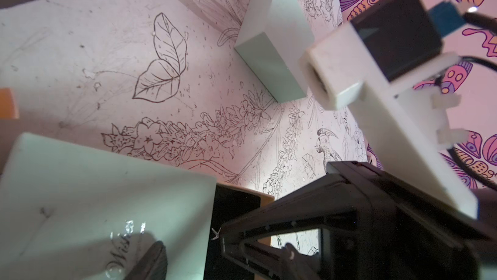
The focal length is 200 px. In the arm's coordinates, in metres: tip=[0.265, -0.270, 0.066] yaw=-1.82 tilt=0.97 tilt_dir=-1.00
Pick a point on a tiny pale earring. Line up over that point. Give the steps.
Tiny pale earring: pixel (216, 234)
Where the gripper would land: (194, 243)
Gap right in the picture: about 0.027 m
Gap up in the picture: about -0.002 m
Picture right, in the arm's axes = (cos(yaw), sin(yaw)) = (cos(-1.82), sin(-1.82)) = (-0.247, -0.969)
Picture up, in the arm's axes = (-sin(yaw), cos(yaw)) = (0.969, -0.247)
Move = gap right * picture right + gap up * picture up = 0.027 * (-0.247, -0.969) + (-0.002) * (0.969, -0.247) = (-0.009, -0.026) m
Goal = tip + move = (0.265, -0.270) + (-0.009, -0.026) = (0.256, -0.296) m
Distance to move = sqrt((-0.009)^2 + (-0.026)^2) = 0.028 m
Lined up to begin with (within 0.02 m)? 0.028 >= 0.02, so no
